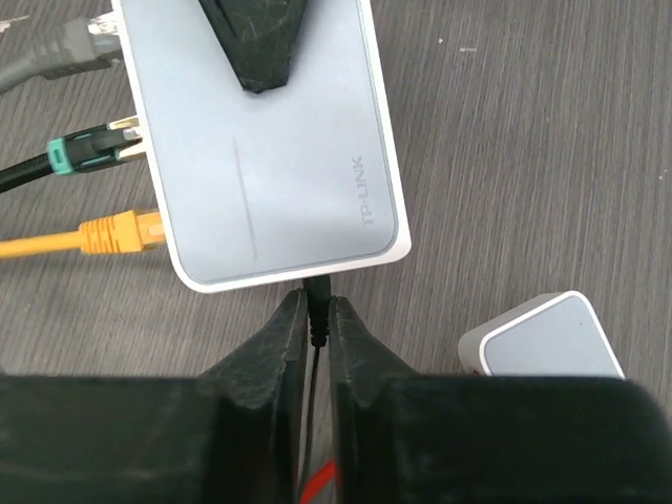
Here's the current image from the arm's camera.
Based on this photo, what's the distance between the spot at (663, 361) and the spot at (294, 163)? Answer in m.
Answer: Estimated: 0.261m.
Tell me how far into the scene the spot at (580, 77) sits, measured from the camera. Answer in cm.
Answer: Maybe 28.3cm.
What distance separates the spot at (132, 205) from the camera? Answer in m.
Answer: It's 0.213m away.
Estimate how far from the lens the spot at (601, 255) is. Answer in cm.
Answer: Approximately 26.6cm.
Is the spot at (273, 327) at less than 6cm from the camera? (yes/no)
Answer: No.
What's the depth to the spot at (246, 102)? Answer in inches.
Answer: I'd say 4.7in.
